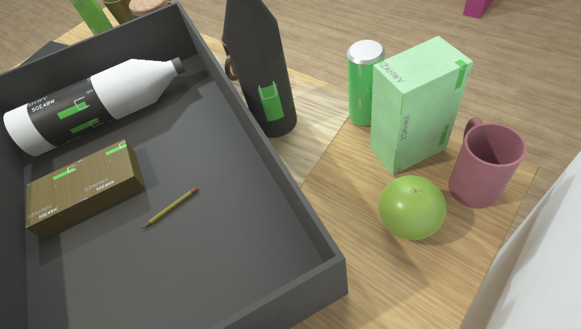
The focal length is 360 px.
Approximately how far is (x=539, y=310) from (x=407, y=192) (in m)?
0.18

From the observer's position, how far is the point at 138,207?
567 mm

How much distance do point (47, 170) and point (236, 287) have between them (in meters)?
0.44

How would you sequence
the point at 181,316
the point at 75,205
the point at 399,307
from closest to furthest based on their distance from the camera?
the point at 399,307, the point at 181,316, the point at 75,205

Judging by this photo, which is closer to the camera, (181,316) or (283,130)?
(181,316)

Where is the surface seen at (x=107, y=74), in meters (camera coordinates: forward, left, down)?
(0.638, 0.326, -0.161)

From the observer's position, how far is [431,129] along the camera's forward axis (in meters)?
0.48

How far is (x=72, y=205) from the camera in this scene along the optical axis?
0.54 metres

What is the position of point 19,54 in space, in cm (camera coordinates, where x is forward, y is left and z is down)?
(211.5, 160.4, -65.1)

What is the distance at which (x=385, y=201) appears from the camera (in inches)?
17.44

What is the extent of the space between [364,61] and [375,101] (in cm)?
6.0

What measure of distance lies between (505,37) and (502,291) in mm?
1461

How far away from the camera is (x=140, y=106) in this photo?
26.45 inches

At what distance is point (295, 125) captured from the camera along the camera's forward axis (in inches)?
24.38

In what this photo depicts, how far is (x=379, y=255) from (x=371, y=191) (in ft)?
0.32

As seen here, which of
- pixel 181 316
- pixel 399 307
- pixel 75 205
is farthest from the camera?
pixel 75 205

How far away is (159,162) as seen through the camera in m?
0.61

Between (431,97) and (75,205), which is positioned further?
(75,205)

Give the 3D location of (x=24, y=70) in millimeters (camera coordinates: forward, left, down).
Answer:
(649, 483, -170)

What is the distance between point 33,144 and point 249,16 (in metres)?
0.46

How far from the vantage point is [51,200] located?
1.815 ft

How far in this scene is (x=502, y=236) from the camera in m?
0.46

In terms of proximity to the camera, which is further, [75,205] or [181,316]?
[75,205]
